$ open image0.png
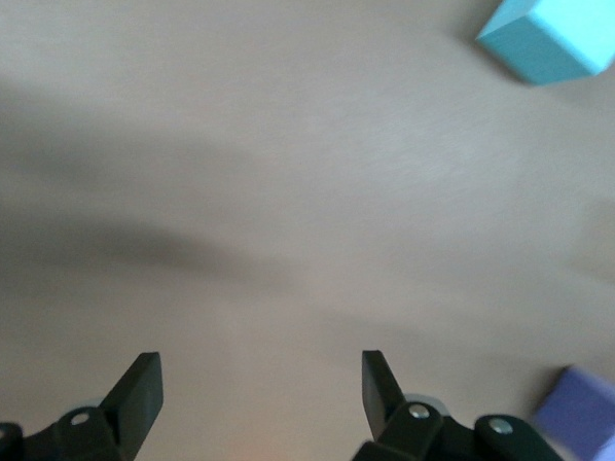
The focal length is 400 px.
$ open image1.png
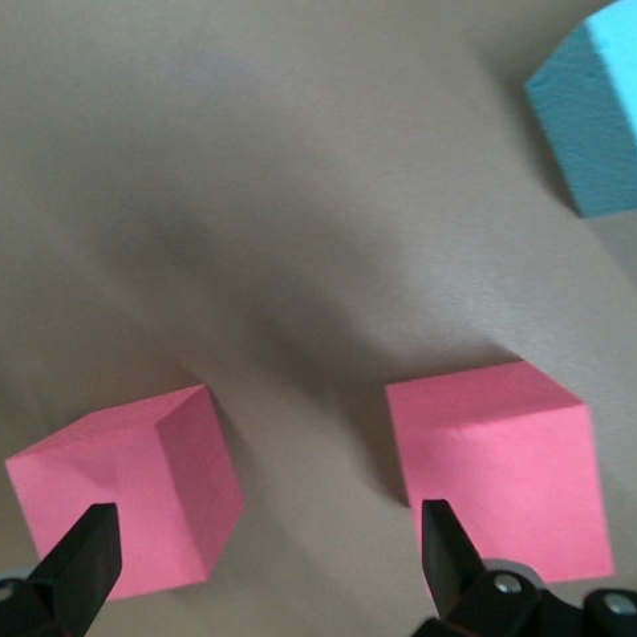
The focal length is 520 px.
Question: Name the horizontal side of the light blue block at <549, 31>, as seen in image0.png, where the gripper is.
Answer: left

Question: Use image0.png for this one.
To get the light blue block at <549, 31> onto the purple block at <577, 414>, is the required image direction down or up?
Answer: down

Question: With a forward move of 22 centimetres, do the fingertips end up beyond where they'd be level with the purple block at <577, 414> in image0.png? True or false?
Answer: true

